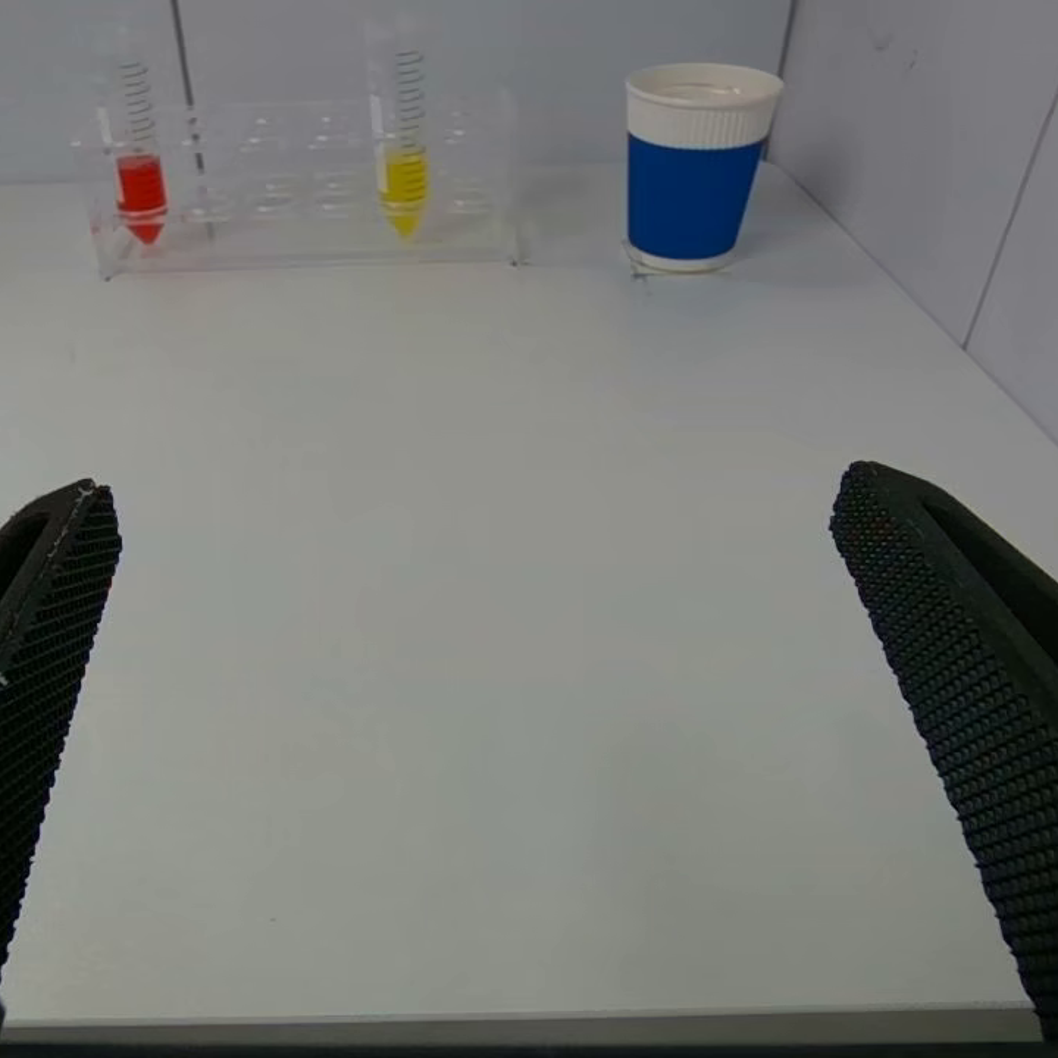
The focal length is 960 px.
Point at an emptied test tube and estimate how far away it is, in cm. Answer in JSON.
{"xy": [398, 75], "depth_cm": 48.2}
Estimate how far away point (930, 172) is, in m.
0.463
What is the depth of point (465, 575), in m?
0.328
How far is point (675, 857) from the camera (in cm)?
23.9
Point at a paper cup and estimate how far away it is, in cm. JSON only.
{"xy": [679, 141], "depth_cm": 46.9}
